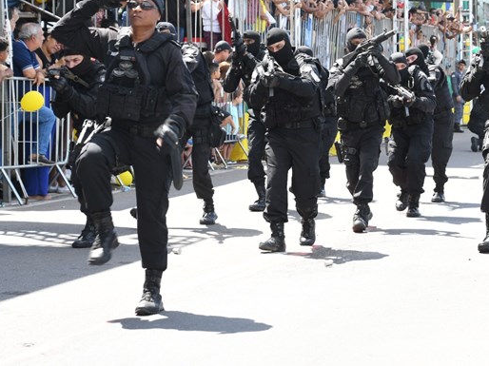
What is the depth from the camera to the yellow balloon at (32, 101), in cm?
1081.2
